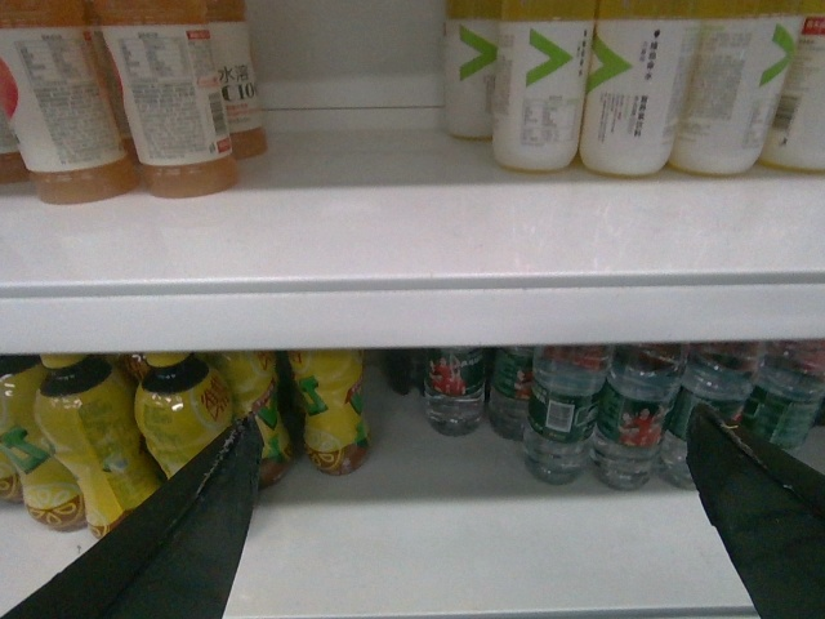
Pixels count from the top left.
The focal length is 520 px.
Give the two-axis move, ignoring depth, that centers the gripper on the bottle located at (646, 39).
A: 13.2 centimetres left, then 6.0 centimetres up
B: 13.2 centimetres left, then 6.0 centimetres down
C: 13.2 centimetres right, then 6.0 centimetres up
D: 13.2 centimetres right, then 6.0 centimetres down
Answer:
C
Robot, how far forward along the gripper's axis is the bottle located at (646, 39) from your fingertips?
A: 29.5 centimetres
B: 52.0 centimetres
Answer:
A
